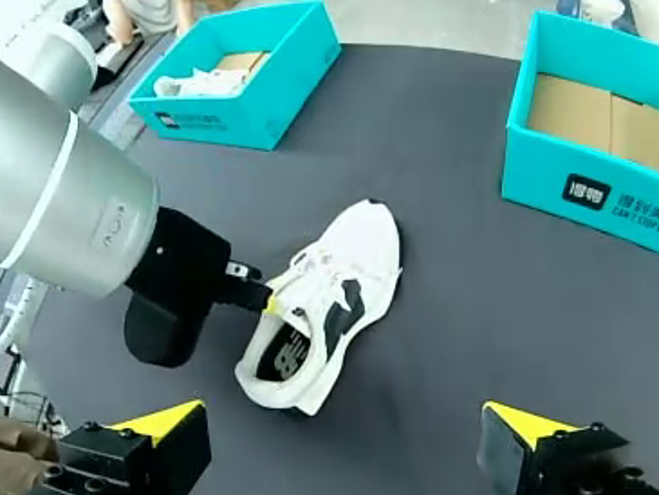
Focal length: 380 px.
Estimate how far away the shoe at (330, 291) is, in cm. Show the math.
Actual span ≈ 28.0 cm
Endpoints: (255, 400), (387, 210)
Apparent span = √((387 − 255)² + (400 − 210)²) = 231 px
Distance = focal length × actual span ÷ apparent span = 380 × 28.0 ÷ 231 = 46.1 cm
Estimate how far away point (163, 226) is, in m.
0.233
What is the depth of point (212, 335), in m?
0.538
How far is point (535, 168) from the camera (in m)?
0.404
